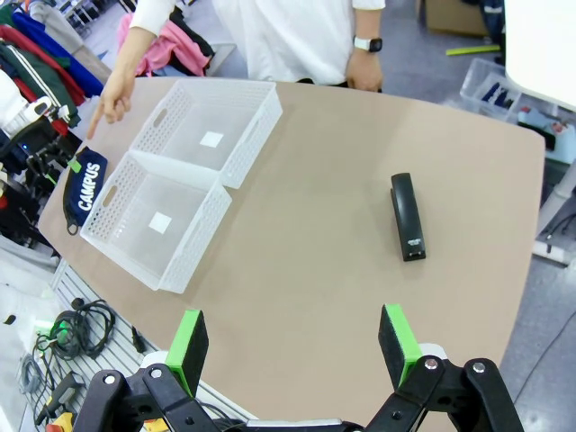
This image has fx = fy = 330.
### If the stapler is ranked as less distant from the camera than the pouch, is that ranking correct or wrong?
correct

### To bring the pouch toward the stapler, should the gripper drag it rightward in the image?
yes

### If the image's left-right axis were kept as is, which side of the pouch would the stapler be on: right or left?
right

